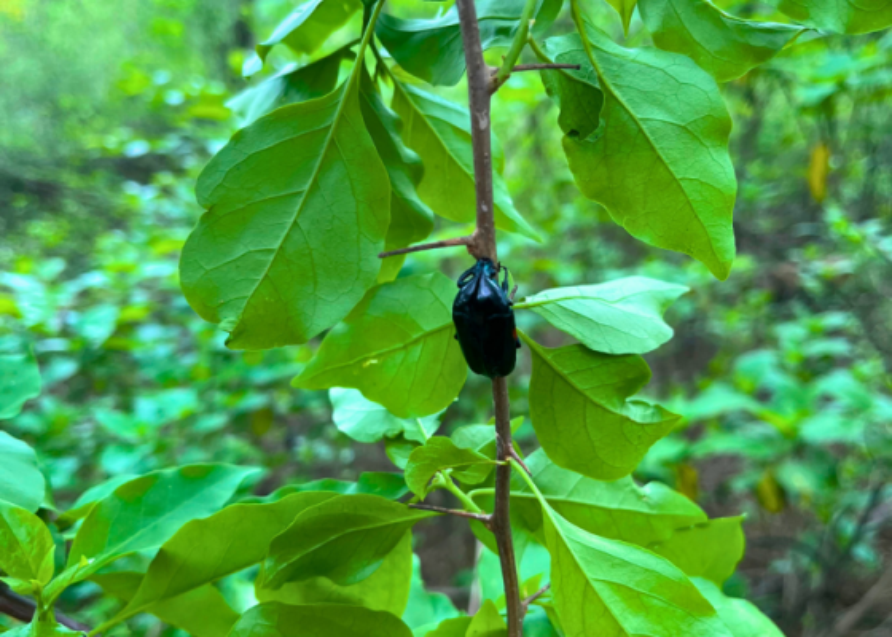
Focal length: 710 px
width (the beetle's glossy shell) = 0.013 m
object width the sunlit leaf at <657, 150> = 0.033 m
max dimension of the beetle's glossy shell = 0.025 m
the large green leaf at <289, 223> overall length = 0.069 m
the large green leaf at <289, 223> aperture needed = 0.039 m
object length the thin twig at <429, 246> = 0.019 m
